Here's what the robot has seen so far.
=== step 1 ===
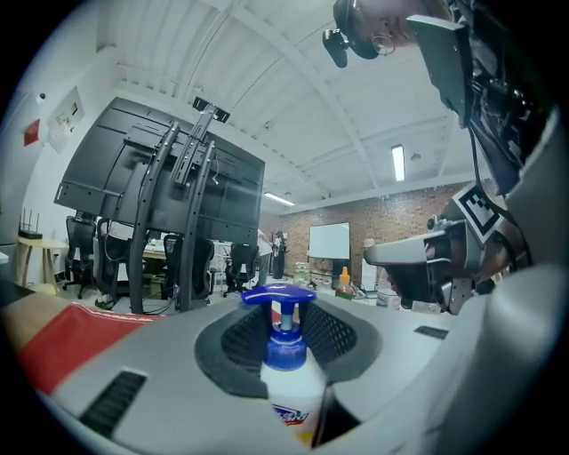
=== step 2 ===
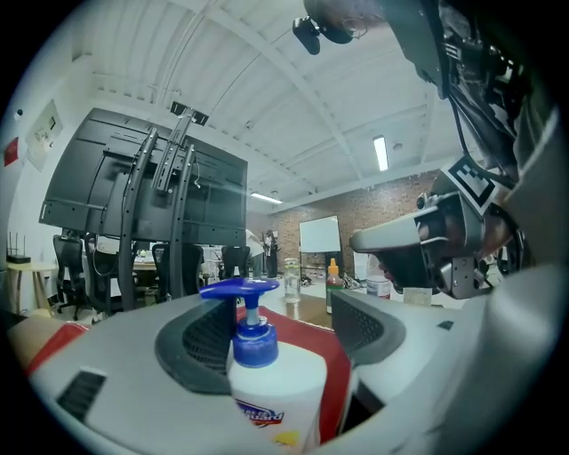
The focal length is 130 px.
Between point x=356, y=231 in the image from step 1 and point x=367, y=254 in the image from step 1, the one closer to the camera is point x=367, y=254 in the image from step 1.
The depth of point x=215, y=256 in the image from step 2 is 301.4 centimeters.
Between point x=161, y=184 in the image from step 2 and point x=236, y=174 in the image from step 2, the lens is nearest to point x=161, y=184 in the image from step 2.
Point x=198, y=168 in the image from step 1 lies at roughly 61.4 centimeters from the camera.
